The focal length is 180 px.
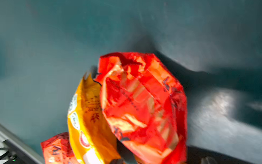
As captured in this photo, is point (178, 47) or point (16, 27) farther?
point (16, 27)

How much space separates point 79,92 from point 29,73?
157 mm

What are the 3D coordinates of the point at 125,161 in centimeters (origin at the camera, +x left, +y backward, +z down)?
(0.4, -19.6, 7.7)

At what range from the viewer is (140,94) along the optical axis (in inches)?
4.16

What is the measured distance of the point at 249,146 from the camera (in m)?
0.108

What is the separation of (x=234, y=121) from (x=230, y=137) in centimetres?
1.2

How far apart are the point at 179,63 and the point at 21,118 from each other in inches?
13.33

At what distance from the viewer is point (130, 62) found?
0.111m

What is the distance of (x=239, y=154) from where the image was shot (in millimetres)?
114

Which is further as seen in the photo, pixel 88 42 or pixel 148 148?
pixel 88 42

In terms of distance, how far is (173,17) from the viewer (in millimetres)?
112

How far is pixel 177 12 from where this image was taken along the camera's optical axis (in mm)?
110

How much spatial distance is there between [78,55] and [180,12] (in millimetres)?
119

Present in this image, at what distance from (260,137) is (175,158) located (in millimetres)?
54

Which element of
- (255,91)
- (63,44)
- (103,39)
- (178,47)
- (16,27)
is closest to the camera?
(255,91)

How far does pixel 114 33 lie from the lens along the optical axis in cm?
14.9

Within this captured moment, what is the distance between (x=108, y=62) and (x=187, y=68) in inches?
2.06

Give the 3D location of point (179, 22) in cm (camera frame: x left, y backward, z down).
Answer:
(-3.2, -11.1, -3.6)

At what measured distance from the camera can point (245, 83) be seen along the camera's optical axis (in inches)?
3.84

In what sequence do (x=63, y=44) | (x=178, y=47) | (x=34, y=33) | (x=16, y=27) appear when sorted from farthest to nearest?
(x=16, y=27), (x=34, y=33), (x=63, y=44), (x=178, y=47)

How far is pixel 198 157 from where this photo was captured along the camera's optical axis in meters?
0.135

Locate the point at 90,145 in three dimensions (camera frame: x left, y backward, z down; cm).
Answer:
(2.9, -14.0, 4.3)

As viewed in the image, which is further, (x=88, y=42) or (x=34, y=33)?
(x=34, y=33)
